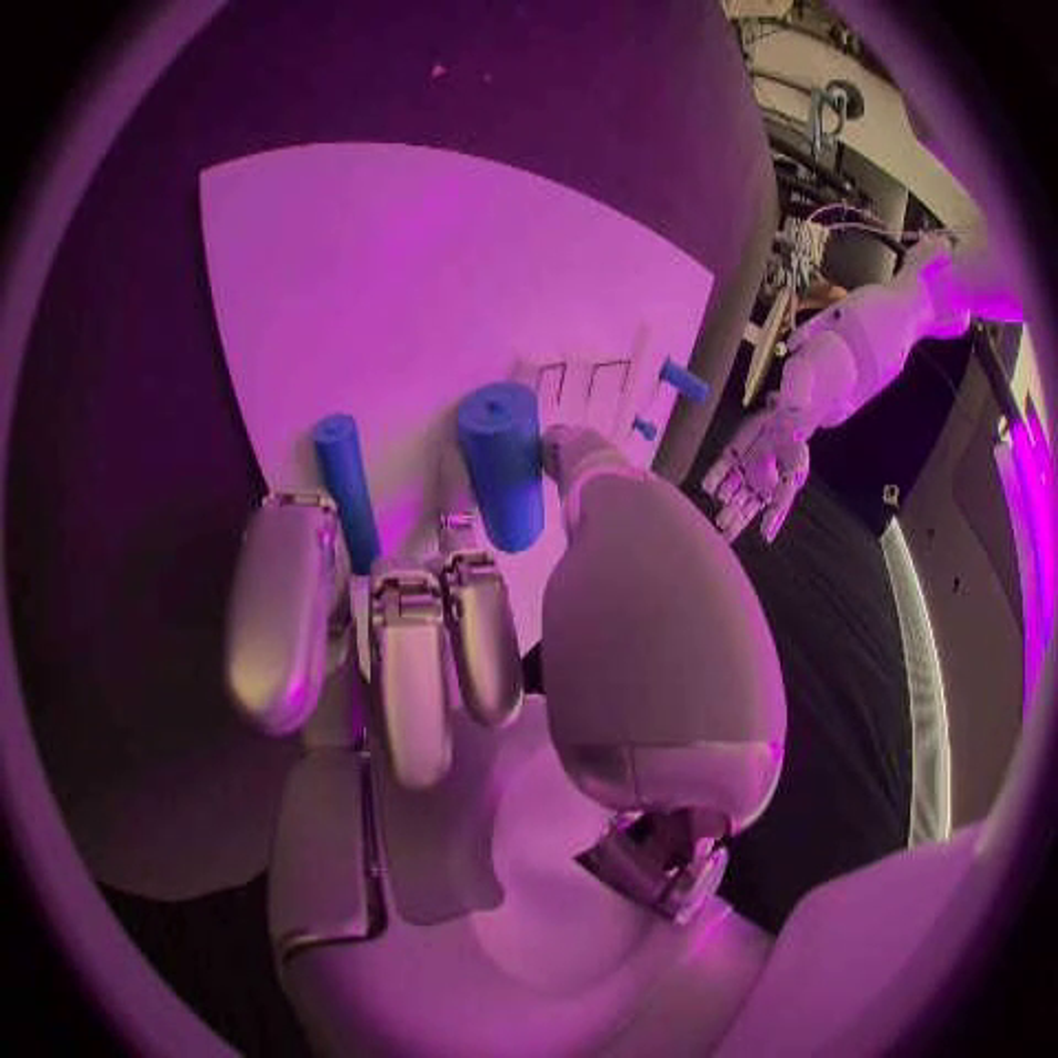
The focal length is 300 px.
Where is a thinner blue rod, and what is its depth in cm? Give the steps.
Location: (342, 492)
Opposite edges: (331, 415), (363, 574)
Apparent size = √((363 - 331)² + (574 - 415)²) = 162 px
Real size ≈ 4.7 cm
Distance from the camera = focal length × real size / apparent size = 300 × 4.7 / 162 = 8.7 cm
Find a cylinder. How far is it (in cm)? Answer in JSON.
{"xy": [501, 463], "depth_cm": 11.2}
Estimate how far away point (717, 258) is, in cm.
23.2
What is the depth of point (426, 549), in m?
0.140
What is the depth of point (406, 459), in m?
0.110
